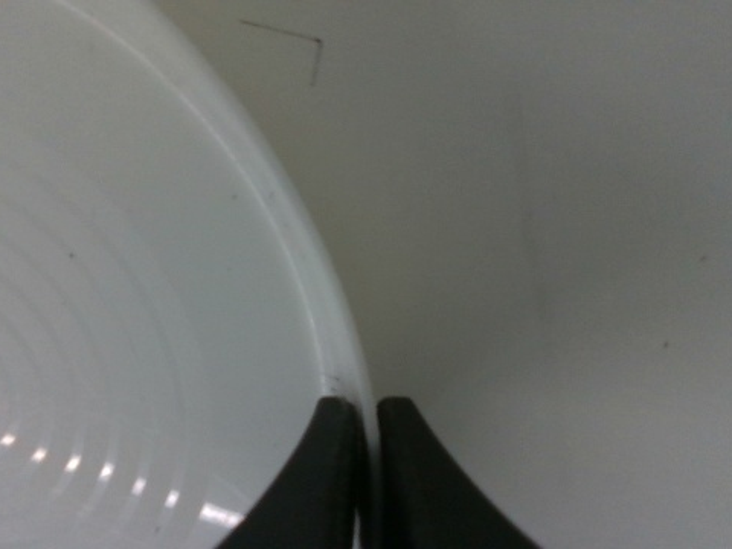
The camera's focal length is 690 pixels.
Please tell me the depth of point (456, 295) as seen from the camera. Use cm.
approx. 12.1 cm
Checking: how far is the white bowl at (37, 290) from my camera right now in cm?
approx. 12.6 cm
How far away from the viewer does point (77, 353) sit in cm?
approx. 12.9 cm
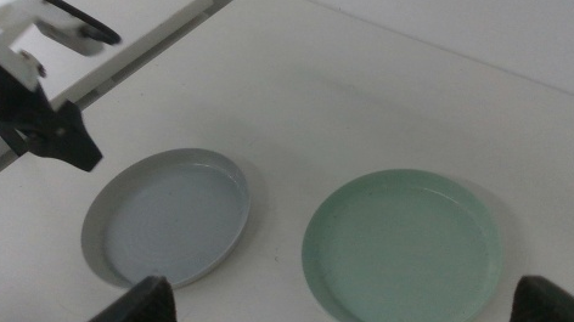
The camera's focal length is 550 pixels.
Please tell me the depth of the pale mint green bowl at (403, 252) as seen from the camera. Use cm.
approx. 52.1 cm
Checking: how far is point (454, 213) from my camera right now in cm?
approx. 53.6 cm
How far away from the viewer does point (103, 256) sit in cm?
approx. 59.4 cm
